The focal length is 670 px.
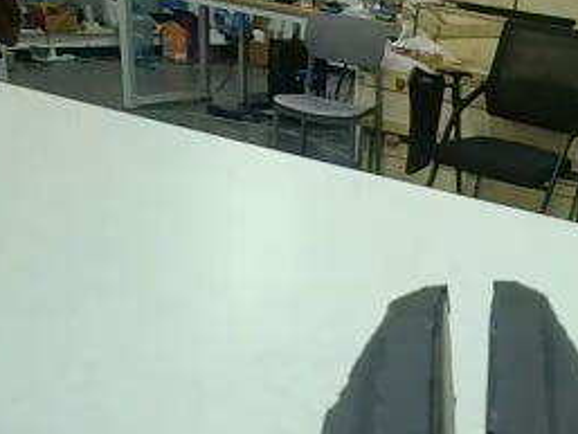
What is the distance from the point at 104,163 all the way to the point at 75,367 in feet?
1.23

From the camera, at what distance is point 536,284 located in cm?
48.0

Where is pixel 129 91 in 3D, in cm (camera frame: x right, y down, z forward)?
(-81.4, -65.0, 408.4)

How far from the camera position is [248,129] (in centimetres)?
378.9

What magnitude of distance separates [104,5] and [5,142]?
4919 mm

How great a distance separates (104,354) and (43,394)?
4.2 centimetres

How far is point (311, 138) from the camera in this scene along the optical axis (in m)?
3.28

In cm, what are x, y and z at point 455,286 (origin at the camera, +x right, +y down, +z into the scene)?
(11.6, 4.8, 46.9)

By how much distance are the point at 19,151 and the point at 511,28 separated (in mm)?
2322

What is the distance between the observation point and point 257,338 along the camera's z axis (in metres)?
0.39

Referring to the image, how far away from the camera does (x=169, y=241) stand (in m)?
0.53

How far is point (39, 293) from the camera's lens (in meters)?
0.44

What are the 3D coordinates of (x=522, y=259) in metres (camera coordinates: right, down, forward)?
(0.188, 0.031, 0.527)

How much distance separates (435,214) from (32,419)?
16.10 inches

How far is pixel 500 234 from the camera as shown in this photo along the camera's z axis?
0.58m

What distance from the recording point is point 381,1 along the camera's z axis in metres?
3.83

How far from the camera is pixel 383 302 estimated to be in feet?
1.45
